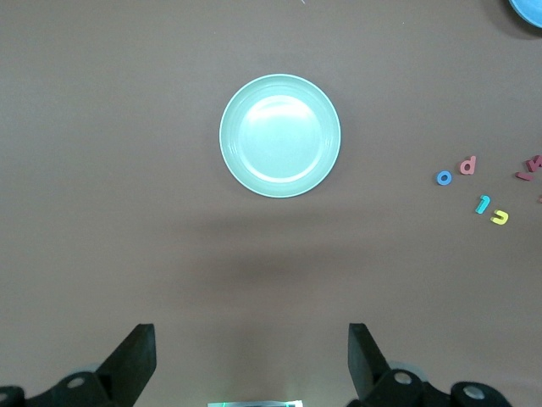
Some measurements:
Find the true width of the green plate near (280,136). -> 19.9 cm
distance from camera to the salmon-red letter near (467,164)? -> 56.5 cm
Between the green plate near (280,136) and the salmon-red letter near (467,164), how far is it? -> 32.9 cm
